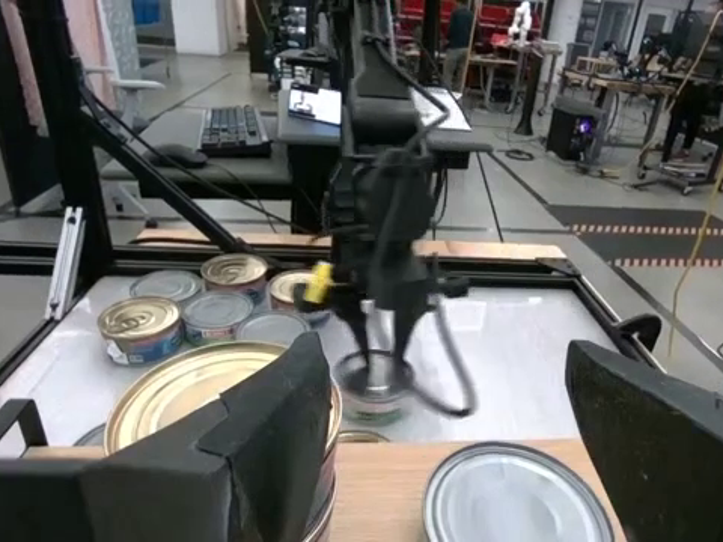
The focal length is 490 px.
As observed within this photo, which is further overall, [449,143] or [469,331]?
[449,143]

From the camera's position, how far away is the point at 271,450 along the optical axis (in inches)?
2.92

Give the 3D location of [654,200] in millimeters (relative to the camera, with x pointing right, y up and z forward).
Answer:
(2668, 641, 4200)

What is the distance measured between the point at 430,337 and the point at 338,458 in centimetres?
39.2

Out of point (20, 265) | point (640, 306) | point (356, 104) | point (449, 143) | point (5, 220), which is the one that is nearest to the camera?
point (356, 104)

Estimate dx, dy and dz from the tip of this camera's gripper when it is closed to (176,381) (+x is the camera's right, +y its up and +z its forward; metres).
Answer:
(-0.097, -0.027, 0.103)

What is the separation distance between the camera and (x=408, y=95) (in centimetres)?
49.4

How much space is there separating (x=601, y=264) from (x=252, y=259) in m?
2.808

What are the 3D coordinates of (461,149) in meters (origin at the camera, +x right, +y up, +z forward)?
(0.228, 0.274, 1.090)

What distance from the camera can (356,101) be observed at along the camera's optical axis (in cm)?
46.9

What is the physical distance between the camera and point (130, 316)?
0.587 m

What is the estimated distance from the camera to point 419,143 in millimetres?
460

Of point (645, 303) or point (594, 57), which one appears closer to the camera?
point (645, 303)

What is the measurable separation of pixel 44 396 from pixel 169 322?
0.452ft

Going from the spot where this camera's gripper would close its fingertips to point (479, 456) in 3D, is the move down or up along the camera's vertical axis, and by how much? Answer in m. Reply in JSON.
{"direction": "down", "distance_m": 0.069}

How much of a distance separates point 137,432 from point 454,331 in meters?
0.527

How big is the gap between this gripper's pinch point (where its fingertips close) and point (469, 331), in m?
0.583

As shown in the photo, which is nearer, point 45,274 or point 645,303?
point 45,274

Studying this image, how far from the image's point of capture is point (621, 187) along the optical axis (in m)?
4.486

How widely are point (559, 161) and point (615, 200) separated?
1256mm

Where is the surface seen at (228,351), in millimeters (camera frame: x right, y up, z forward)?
(-59, -36, 226)

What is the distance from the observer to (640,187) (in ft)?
14.841

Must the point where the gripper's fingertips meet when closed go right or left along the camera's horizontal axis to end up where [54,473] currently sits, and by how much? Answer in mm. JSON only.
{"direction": "left", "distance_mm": 43}

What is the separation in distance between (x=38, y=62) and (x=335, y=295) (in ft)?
1.521

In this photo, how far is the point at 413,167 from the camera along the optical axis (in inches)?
16.49

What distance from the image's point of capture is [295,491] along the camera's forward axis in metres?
0.084

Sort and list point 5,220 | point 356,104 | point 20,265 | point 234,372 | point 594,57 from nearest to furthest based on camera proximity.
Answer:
point 234,372 → point 356,104 → point 20,265 → point 5,220 → point 594,57
